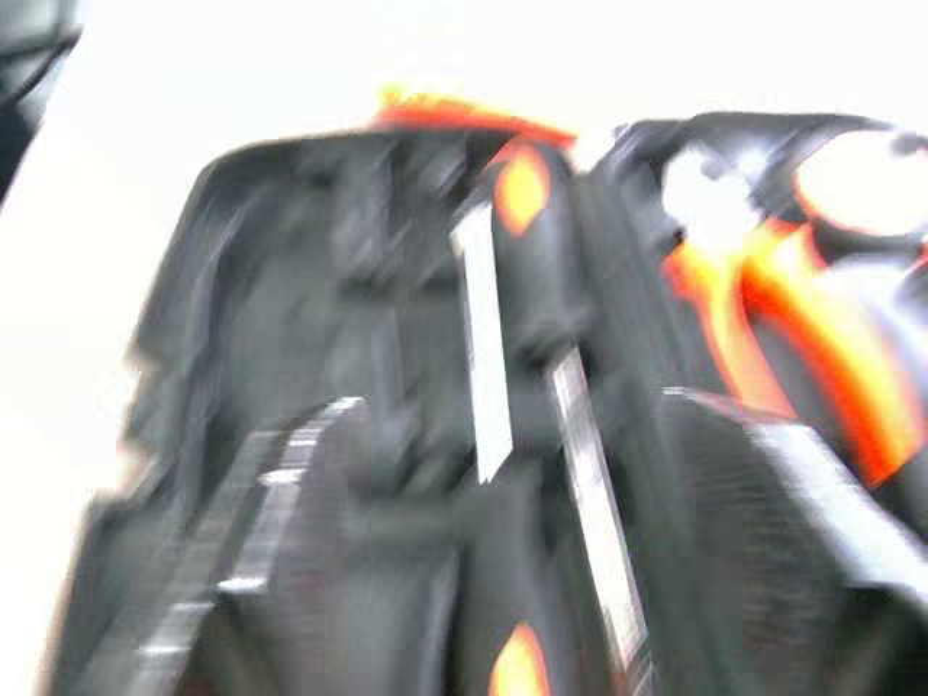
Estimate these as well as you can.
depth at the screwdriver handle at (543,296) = 17 cm
